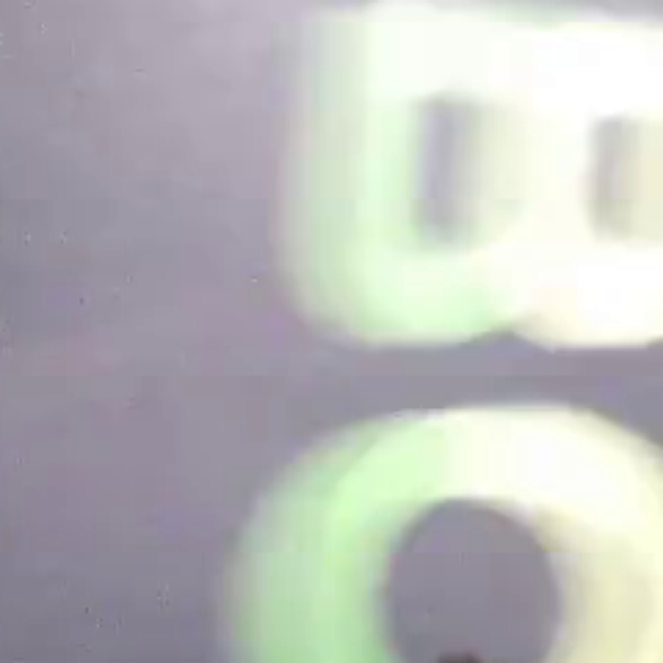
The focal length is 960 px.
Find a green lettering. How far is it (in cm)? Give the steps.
Pixel: (537, 219)
Endpoints: (509, 333), (539, 11)
Apparent span = √((539 - 509)² + (333 - 11)²) = 323 px
Actual span ≈ 3.9 cm
Distance = focal length · actual span / apparent span = 960 · 3.9 / 323 = 11.6 cm
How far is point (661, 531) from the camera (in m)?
0.12
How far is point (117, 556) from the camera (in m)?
0.11
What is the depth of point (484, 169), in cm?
11.4
